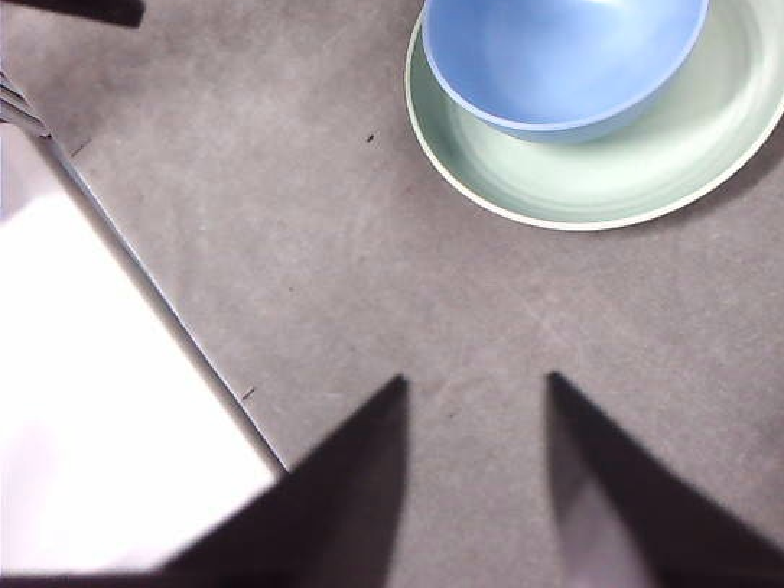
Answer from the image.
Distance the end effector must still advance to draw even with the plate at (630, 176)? Still 21.6 cm.
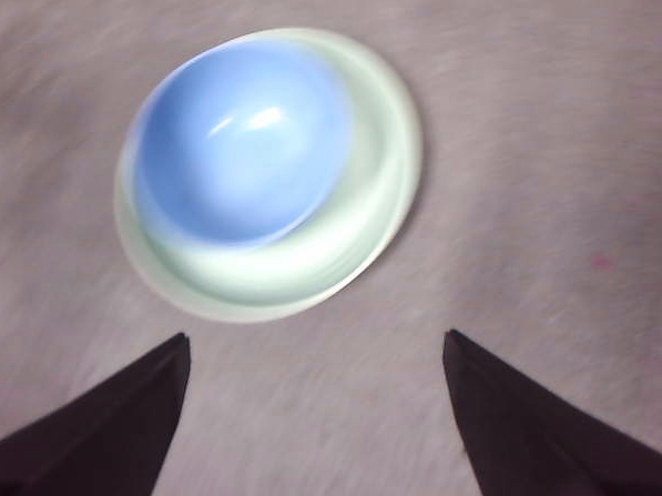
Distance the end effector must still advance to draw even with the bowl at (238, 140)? Still 26.5 cm.
